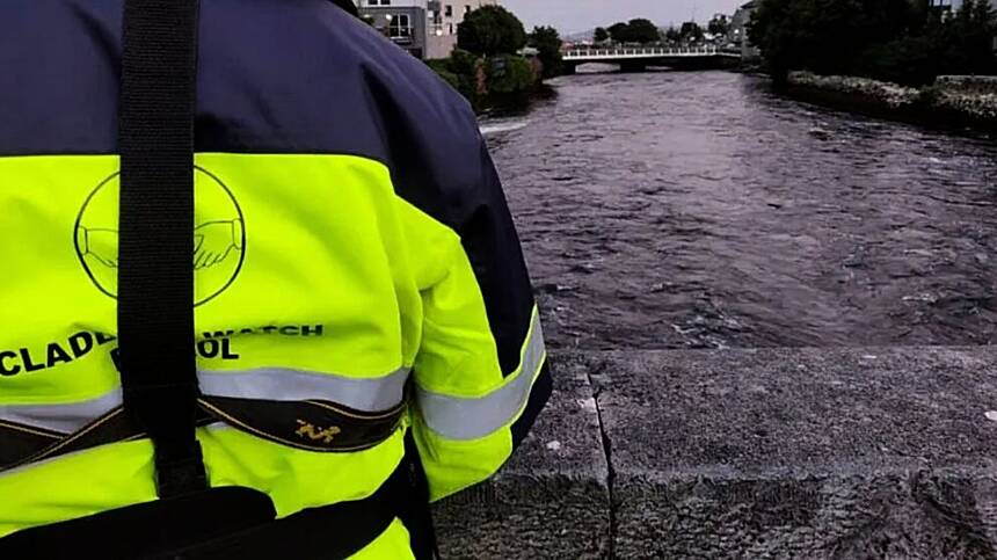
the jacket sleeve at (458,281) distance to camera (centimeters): 147
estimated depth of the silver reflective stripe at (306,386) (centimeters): 141
